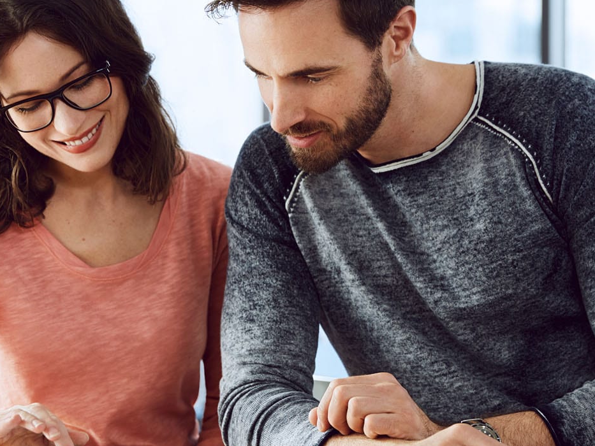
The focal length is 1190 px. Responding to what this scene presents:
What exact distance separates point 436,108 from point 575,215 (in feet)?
0.74

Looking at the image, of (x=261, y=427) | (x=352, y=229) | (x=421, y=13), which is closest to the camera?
(x=261, y=427)

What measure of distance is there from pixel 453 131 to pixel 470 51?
2.55 m

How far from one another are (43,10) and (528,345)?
0.73m

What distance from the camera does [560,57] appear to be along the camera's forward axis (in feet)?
12.2

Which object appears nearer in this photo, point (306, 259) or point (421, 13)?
point (306, 259)

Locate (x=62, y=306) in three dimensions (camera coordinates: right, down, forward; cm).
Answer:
(-31, 11, 155)

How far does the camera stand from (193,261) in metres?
1.62

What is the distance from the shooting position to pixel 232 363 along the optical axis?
55.5 inches

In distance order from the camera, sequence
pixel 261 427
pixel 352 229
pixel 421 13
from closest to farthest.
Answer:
pixel 261 427, pixel 352 229, pixel 421 13

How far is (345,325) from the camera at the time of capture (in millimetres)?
1551

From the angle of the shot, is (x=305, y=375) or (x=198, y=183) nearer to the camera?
(x=305, y=375)

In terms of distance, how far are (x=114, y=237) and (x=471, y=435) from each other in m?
0.70

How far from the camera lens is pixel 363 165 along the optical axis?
1540mm

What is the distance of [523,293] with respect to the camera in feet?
4.75

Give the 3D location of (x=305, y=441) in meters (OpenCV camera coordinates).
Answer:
(0.01, 0.22, 1.20)

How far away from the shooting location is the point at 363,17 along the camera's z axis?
144 cm

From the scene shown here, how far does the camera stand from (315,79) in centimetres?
144

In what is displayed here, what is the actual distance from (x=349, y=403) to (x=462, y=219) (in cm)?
39

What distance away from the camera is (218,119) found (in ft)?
14.7

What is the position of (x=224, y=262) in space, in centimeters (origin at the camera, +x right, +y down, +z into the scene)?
(-10, 6, 166)

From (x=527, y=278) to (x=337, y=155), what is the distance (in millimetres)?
273
